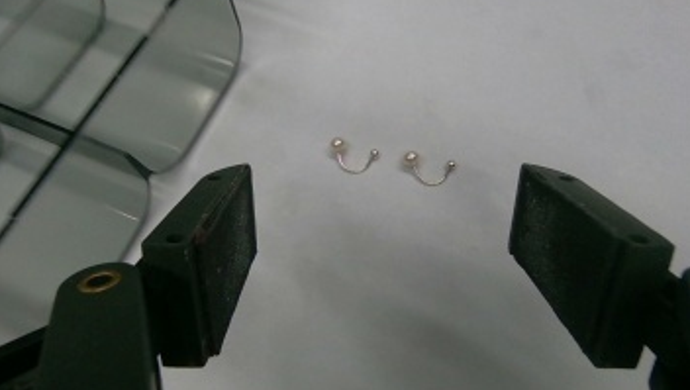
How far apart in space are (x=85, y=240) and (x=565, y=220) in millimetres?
115

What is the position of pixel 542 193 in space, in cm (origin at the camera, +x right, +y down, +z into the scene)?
(3.9, 0.0, 8.5)

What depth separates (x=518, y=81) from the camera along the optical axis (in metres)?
0.149

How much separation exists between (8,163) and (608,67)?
8.33 inches

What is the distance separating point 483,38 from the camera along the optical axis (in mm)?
156

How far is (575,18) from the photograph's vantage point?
0.519 feet

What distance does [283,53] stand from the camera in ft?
0.516

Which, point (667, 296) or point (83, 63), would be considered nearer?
point (667, 296)

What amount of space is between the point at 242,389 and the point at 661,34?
0.188 meters

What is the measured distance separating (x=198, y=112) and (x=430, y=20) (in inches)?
3.64

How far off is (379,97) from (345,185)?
0.035 meters

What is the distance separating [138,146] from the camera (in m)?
0.119

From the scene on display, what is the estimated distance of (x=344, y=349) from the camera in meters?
0.119

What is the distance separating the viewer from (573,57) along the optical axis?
0.152m

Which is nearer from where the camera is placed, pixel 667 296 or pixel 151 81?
pixel 667 296

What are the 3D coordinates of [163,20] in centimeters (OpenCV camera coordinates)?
(-4.7, -4.5, 10.8)

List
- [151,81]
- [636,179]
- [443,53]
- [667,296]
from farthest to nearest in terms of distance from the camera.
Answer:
[443,53] > [636,179] > [151,81] > [667,296]

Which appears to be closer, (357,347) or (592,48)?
(357,347)

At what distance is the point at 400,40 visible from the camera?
158 mm

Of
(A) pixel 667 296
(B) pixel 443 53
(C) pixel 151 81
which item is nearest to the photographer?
(A) pixel 667 296

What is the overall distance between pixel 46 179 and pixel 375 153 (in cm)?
8.9

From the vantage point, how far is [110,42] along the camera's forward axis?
0.161 m

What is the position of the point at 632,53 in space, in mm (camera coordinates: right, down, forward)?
(105, -51, 151)
